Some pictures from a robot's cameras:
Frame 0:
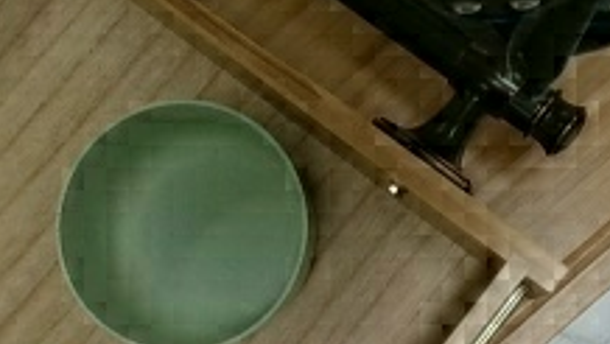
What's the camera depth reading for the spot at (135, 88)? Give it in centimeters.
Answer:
44.6 cm.
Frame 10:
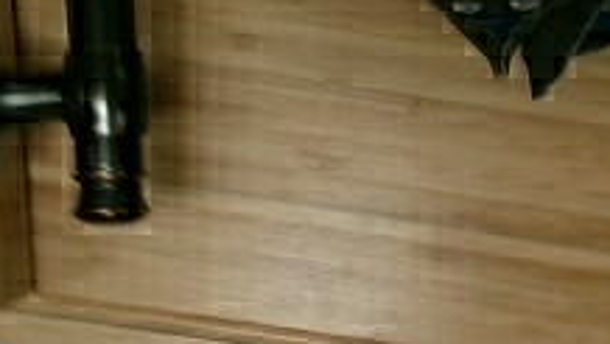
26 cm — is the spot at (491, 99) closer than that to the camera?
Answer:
no
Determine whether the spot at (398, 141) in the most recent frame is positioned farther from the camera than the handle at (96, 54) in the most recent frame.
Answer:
yes
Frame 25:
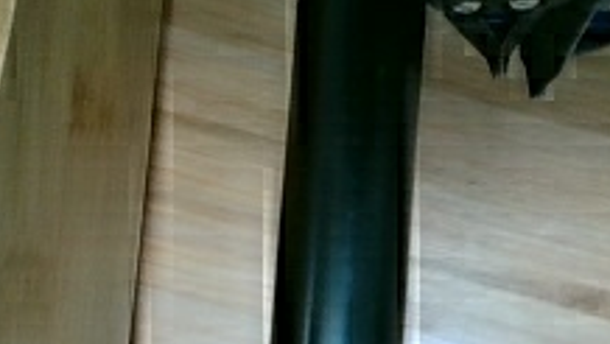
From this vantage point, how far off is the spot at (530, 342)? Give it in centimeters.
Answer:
19.8 cm.
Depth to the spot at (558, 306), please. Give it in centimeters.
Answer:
Looks like 19.9 cm.
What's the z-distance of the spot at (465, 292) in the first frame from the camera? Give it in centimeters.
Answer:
Approximately 40.3 cm.
